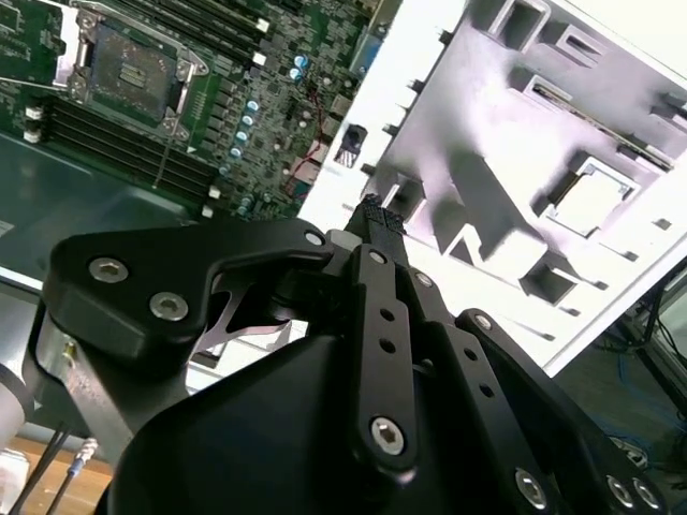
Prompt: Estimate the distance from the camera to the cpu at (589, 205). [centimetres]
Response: Estimated at 36.2 cm.

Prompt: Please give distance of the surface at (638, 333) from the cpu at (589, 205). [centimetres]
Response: Just about 100.3 cm.

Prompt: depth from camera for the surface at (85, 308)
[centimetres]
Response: Its depth is about 6.8 cm.

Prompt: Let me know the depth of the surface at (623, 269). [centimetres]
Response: Around 42.0 cm.

